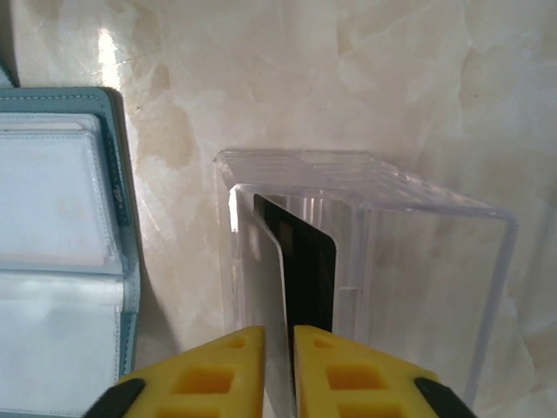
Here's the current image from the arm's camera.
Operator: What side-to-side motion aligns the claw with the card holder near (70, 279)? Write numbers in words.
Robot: Left nine centimetres.
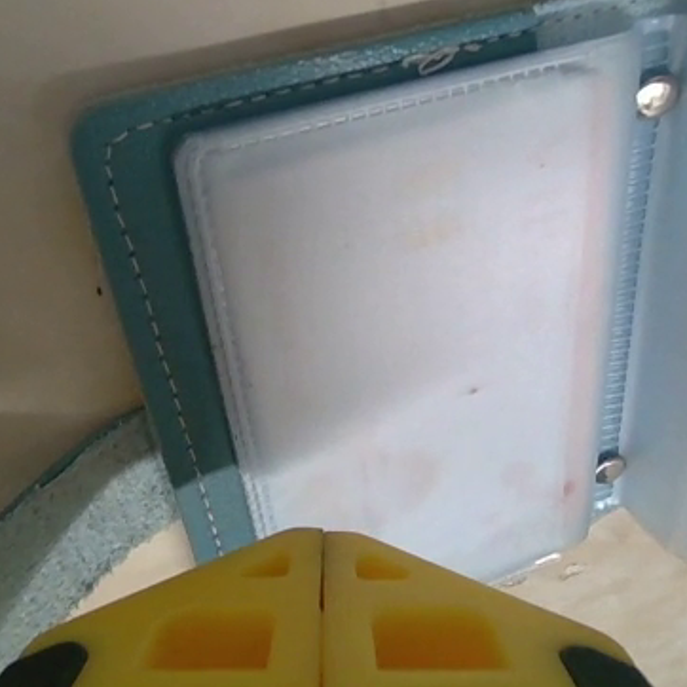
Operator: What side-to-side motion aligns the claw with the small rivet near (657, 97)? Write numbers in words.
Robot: Right five centimetres.
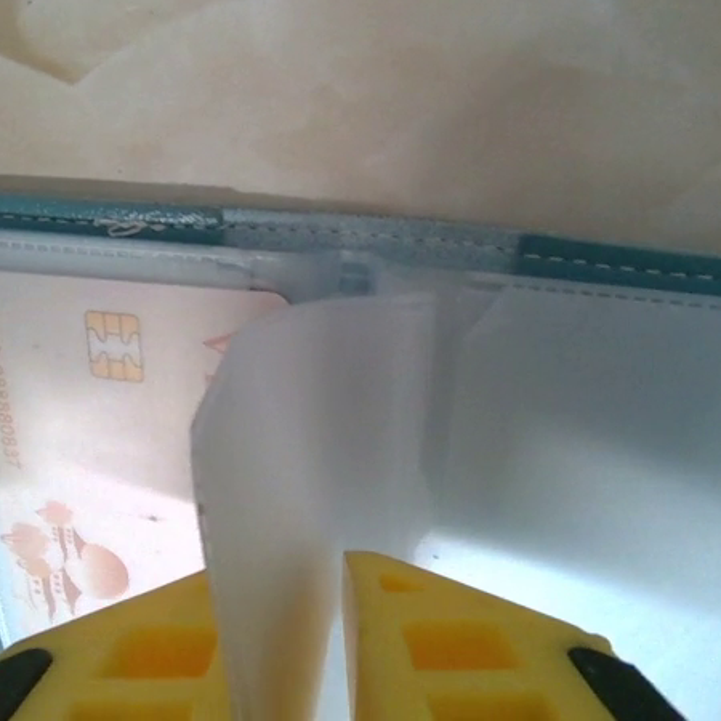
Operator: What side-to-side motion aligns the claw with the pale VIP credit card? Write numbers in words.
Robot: Left four centimetres.
